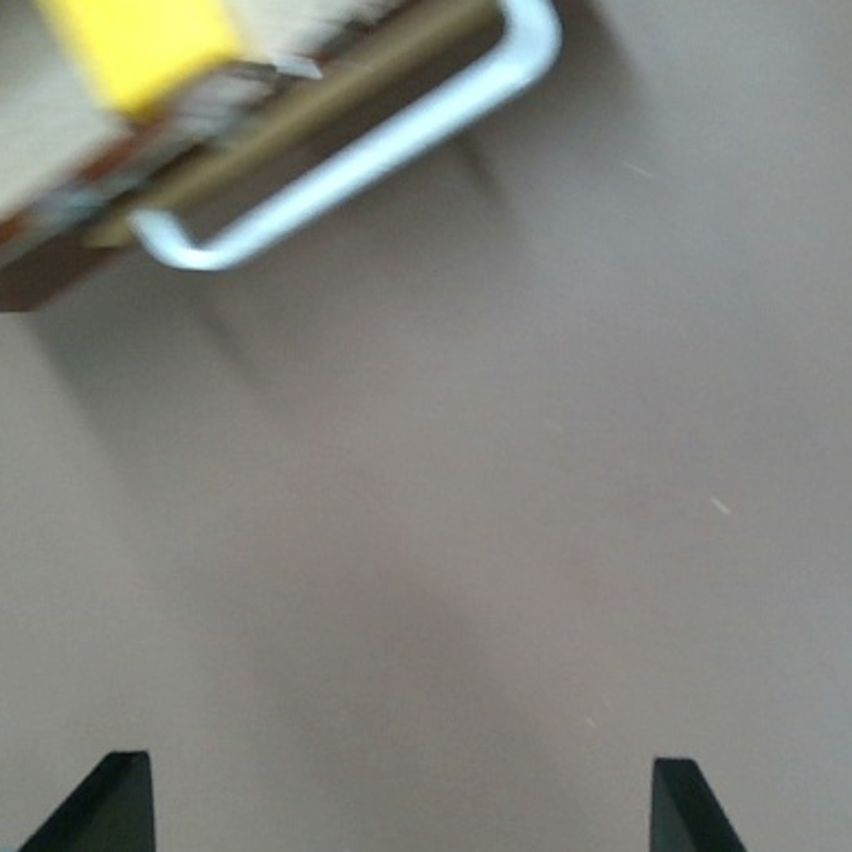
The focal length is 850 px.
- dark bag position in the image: not in this picture
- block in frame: yes
